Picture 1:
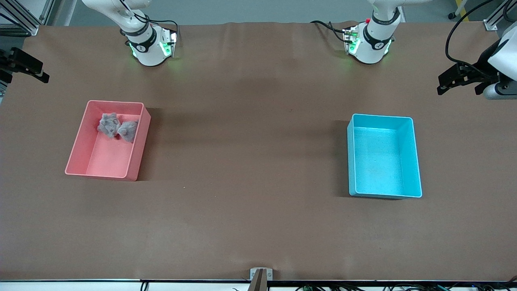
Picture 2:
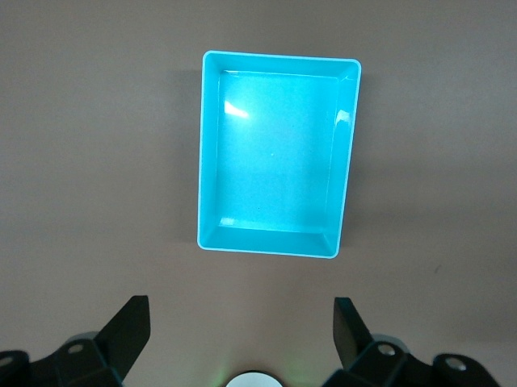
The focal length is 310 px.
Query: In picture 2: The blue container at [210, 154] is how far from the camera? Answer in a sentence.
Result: The scene depth at the blue container at [210, 154] is 56.2 cm.
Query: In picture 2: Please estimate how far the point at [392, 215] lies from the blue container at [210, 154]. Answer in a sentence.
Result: The straight-line distance between the point at [392, 215] and the blue container at [210, 154] is 37.7 cm.
